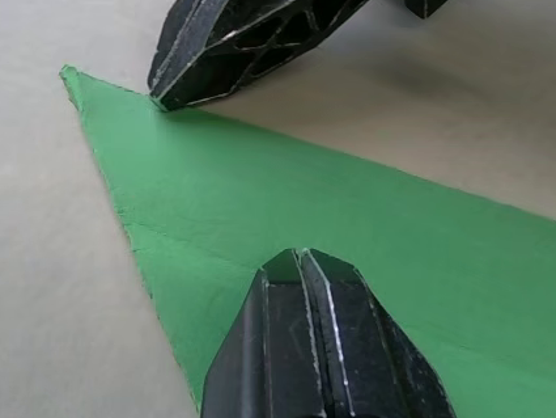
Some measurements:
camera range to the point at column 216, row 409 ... 61 mm
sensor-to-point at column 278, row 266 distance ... 84 mm
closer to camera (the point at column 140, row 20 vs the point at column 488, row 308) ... the point at column 488, row 308
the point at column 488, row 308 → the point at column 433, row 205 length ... 25 mm
